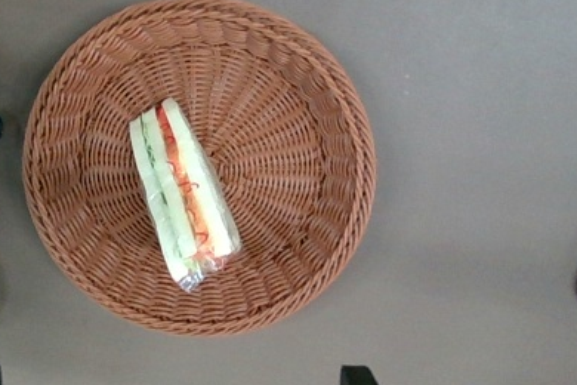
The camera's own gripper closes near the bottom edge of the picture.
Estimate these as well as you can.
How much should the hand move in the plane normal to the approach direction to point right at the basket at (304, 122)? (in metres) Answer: right: 0.088 metres / up: 0.053 metres
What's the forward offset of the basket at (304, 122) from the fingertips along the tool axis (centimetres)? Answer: 34.8 centimetres
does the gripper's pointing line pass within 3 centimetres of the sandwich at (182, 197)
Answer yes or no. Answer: yes
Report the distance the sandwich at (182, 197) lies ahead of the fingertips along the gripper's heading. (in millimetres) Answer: 279 millimetres
